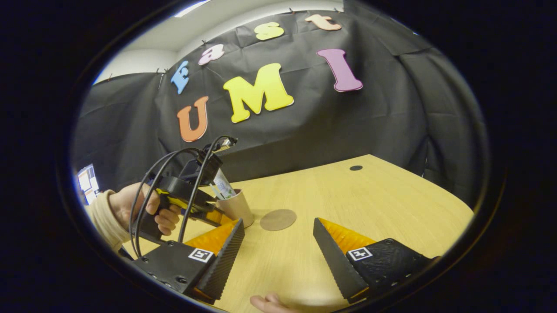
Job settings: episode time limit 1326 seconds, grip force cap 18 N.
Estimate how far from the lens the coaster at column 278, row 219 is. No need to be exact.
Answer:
approximately 12 inches
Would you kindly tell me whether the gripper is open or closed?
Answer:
The gripper is open.
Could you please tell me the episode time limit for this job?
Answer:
1326 seconds
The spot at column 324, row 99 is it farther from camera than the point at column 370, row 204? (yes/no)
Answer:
yes
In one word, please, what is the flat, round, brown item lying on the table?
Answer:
Coaster
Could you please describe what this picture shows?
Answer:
A fisheye view shows a gripper with black and orange jaws over a light wooden table, with a hand holding another device on the left and colourful letters on a black curtain behind.
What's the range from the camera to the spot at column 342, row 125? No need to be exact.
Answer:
approximately 23 inches
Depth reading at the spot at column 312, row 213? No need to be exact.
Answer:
approximately 12 inches
